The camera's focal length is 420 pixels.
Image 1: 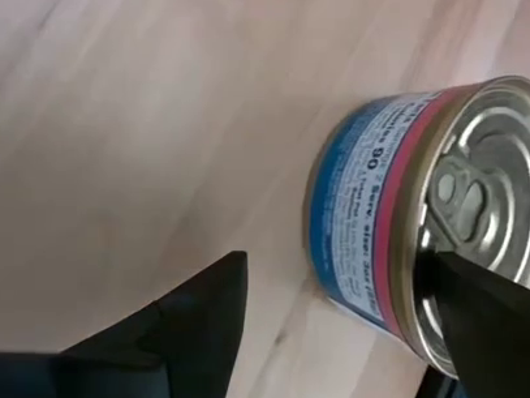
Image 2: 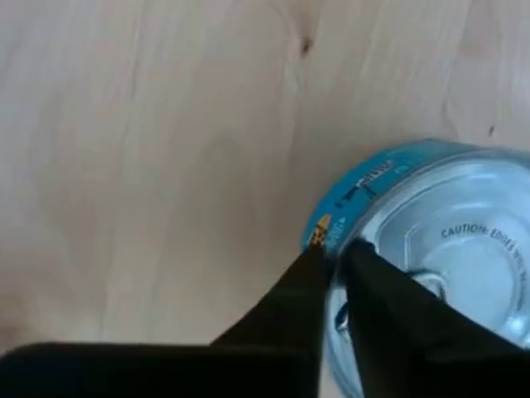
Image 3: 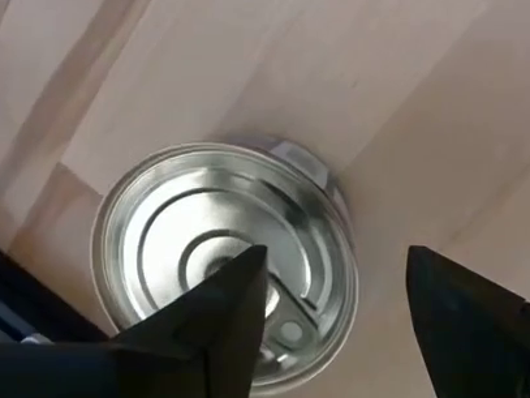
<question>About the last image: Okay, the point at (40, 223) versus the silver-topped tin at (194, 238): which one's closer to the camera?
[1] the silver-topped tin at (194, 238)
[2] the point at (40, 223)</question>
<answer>[1] the silver-topped tin at (194, 238)</answer>
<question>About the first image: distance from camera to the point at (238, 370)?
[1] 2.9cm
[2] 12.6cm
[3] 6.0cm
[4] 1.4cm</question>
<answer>[2] 12.6cm</answer>
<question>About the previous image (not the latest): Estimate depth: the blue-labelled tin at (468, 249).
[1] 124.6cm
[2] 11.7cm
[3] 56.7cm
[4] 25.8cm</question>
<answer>[2] 11.7cm</answer>
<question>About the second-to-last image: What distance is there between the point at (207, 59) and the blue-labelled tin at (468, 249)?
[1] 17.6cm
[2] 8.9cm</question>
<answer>[2] 8.9cm</answer>
